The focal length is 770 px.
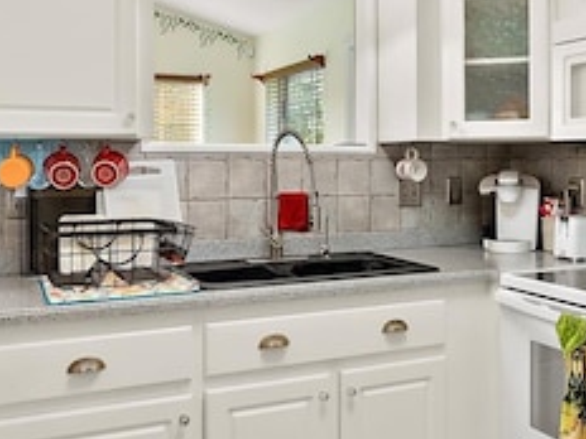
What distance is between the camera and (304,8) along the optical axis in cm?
298

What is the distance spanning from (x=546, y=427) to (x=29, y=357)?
1.42 meters

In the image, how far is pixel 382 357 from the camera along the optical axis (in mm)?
2344

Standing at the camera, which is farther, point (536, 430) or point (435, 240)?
point (435, 240)

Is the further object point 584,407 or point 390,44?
point 390,44

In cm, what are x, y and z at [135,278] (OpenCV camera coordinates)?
(-45, 17, 229)

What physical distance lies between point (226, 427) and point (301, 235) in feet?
2.89

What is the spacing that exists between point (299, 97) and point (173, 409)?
1.35m

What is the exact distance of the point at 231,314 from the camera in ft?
7.06

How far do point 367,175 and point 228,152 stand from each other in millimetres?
565

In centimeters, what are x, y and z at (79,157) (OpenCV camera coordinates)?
(-67, -20, 252)

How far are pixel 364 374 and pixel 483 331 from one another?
439mm

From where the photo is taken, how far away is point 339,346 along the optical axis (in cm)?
228

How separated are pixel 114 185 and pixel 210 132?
432 millimetres

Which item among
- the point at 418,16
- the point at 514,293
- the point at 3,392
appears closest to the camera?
the point at 3,392

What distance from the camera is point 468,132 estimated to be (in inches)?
106

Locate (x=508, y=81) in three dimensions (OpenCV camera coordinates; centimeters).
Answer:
(77, -49, 264)

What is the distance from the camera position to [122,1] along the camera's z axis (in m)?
2.24

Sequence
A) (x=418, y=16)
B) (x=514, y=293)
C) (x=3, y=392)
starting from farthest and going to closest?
(x=418, y=16) > (x=514, y=293) > (x=3, y=392)

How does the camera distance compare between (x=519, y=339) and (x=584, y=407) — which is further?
(x=519, y=339)

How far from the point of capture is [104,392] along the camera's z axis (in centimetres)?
203

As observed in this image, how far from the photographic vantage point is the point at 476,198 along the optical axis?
10.3 feet

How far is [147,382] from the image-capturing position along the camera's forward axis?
207 cm
